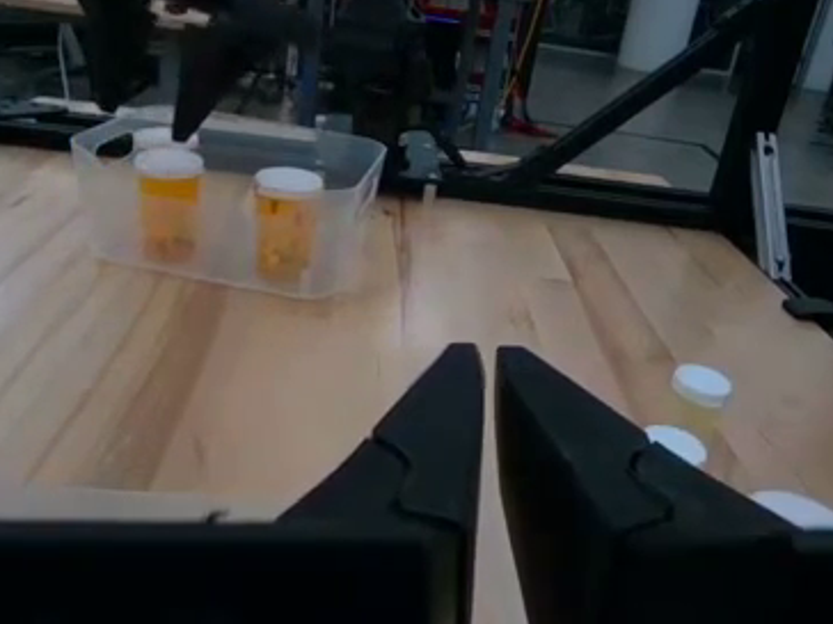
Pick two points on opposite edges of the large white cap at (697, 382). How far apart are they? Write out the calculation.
True size ≈ 2.7 cm
Opposite edges: (676, 371), (729, 398)
Size in pixels = √((729 − 676)² + (398 − 371)²) = 59 px
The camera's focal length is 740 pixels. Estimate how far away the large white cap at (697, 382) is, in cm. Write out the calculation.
Depth = focal length × true size ÷ size in pixels = 740 × 2.7 ÷ 59 = 33.9 cm
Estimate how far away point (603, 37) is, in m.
4.86
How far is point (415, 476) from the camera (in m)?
0.07
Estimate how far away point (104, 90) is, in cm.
47.4
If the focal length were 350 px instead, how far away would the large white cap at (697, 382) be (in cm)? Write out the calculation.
Depth = focal length × true size ÷ size in pixels = 350 × 2.7 ÷ 59 = 16.0 cm
